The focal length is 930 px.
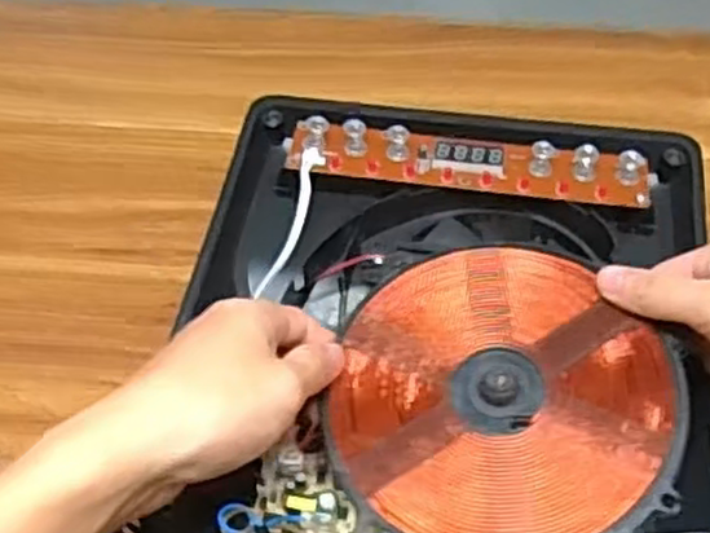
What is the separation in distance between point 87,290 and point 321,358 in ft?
0.738

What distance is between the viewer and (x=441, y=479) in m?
0.396

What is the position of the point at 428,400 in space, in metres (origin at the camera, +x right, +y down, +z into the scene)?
(0.033, 0.060, 0.417)

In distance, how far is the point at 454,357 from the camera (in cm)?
42.7

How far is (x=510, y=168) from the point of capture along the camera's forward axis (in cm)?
54.6

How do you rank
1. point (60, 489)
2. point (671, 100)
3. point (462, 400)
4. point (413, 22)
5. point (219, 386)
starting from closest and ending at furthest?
point (60, 489)
point (219, 386)
point (462, 400)
point (671, 100)
point (413, 22)

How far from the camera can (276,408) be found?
36.2cm

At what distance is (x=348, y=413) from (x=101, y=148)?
32.9cm

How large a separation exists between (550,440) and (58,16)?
1.717 feet

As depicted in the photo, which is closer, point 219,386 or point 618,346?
point 219,386

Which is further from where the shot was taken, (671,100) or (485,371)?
(671,100)

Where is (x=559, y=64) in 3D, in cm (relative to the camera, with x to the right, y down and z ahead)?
(15.5, -15.3, 70.5)

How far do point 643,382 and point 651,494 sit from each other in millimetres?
51

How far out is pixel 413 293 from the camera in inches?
17.73

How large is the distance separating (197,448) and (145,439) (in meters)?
0.020

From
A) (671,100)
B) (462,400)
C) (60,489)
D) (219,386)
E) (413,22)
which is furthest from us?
(413,22)

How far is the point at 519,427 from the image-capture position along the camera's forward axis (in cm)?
40.4

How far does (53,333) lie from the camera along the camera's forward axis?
1.814ft

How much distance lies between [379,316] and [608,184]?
0.183 meters

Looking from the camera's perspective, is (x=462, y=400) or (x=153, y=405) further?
(x=462, y=400)

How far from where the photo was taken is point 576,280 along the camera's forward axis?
17.40 inches

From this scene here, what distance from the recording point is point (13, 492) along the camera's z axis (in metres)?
0.311

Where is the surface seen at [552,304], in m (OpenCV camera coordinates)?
(0.093, 0.018, 0.435)
